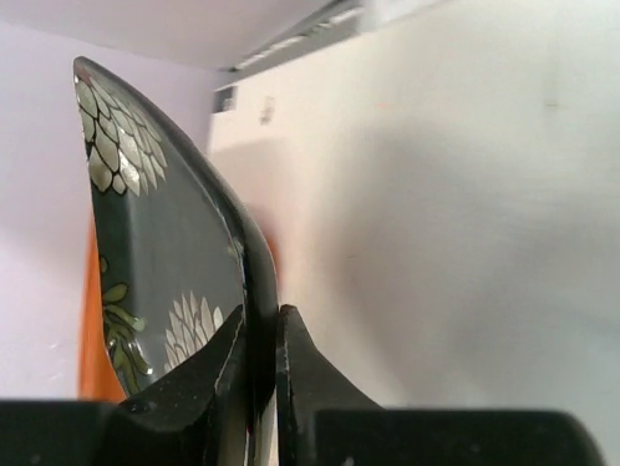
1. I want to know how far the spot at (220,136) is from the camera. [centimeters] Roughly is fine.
79 centimeters.
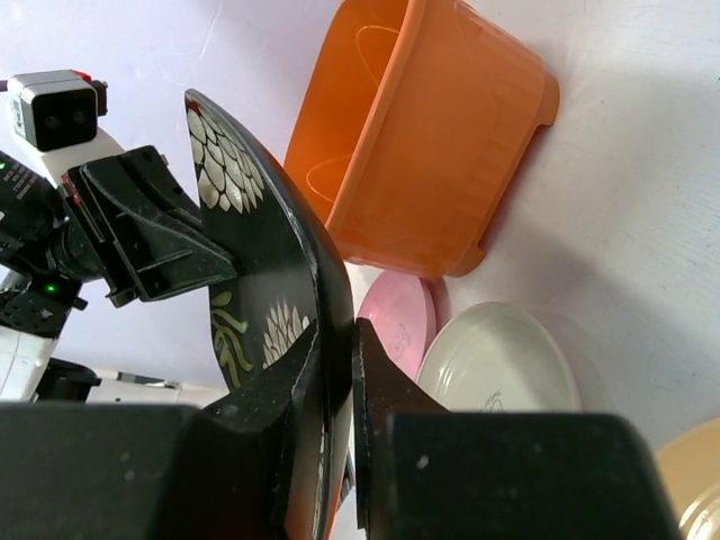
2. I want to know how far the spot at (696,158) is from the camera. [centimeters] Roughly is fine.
27 centimeters.
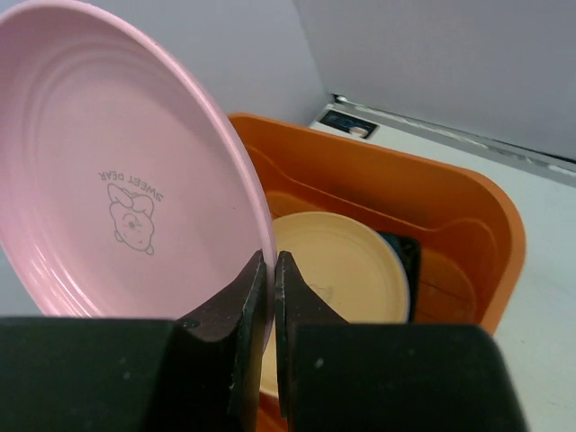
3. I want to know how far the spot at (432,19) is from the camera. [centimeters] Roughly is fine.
42 centimeters.
